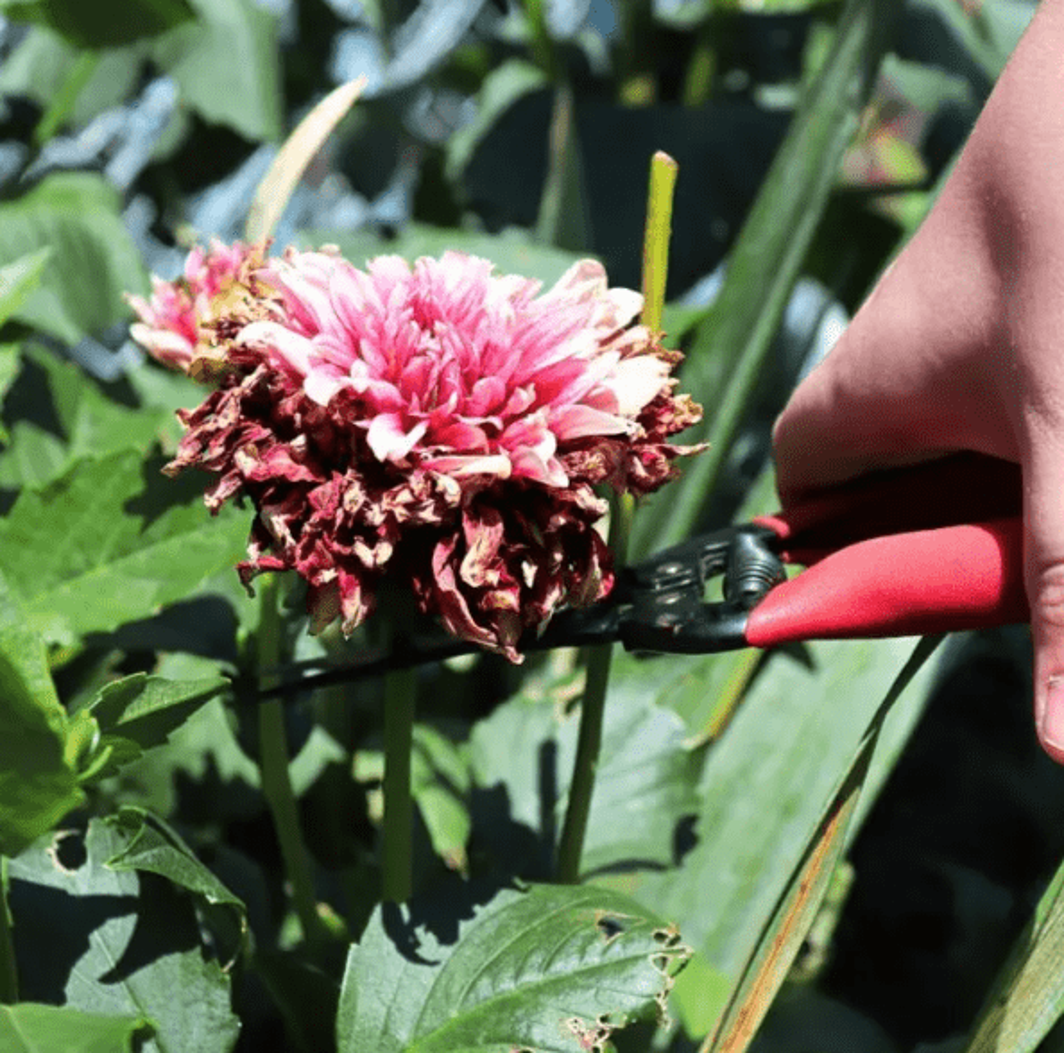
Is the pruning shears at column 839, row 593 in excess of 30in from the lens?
No.
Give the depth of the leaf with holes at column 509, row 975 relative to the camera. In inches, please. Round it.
15
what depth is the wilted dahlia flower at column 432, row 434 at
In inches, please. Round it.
14
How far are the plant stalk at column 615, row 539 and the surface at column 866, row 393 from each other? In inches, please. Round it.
2
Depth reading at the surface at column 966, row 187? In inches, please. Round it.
14
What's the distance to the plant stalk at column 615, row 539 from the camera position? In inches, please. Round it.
16
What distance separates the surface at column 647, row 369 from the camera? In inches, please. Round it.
15
